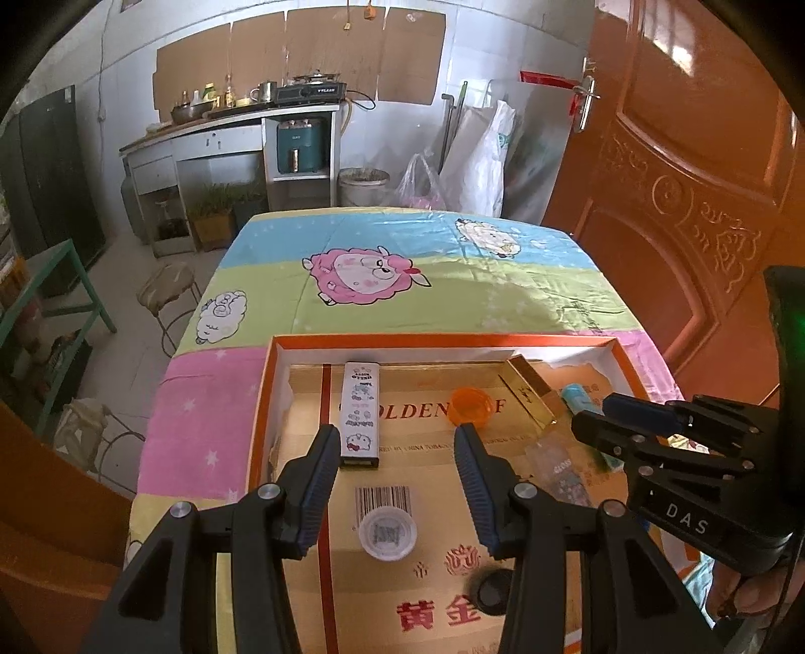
The white Hello Kitty box at x=360, y=414 is approximately 2.5 centimetres in width.
The orange-rimmed cardboard tray at x=432, y=341 is at a depth of 22.2 centimetres.
Looking at the orange cap at x=472, y=406 and the black cap at x=490, y=591, the camera sits closer to the black cap.
Of the two, the stool at x=168, y=289 and the white Hello Kitty box at x=360, y=414, the farther is the stool.
Going straight from the white Hello Kitty box at x=360, y=414 to the orange-rimmed cardboard tray at x=432, y=341 covers 7.5 centimetres.
Of the kitchen counter at x=236, y=131 and the cloth-covered table at x=402, y=281, the one farther from the camera is the kitchen counter.
